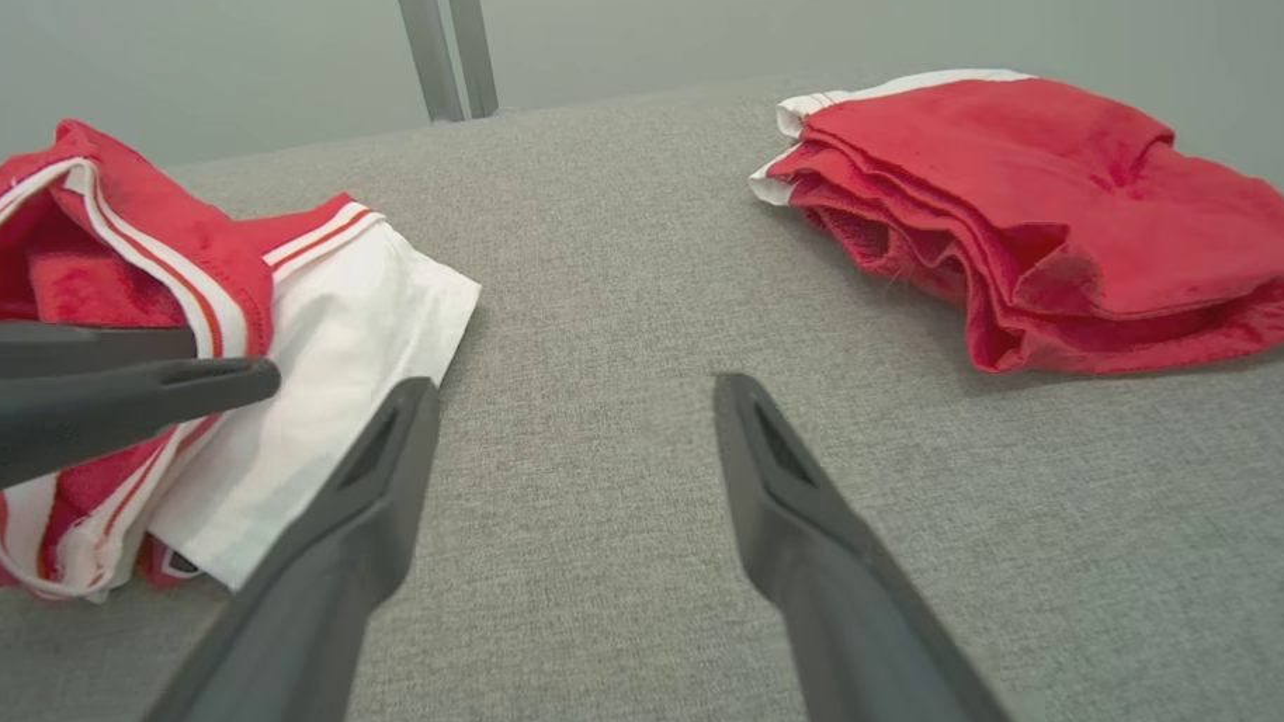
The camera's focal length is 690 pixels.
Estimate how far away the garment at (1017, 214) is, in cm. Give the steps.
Real size ≈ 17.7 cm
Edge pixels: (809, 95), (1255, 351)
Apparent size = √((1255 − 809)² + (351 − 95)²) = 514 px
Distance = focal length × real size ÷ apparent size = 690 × 17.7 ÷ 514 = 23.8 cm
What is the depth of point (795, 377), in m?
0.232
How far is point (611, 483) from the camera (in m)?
0.210
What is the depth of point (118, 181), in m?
0.224
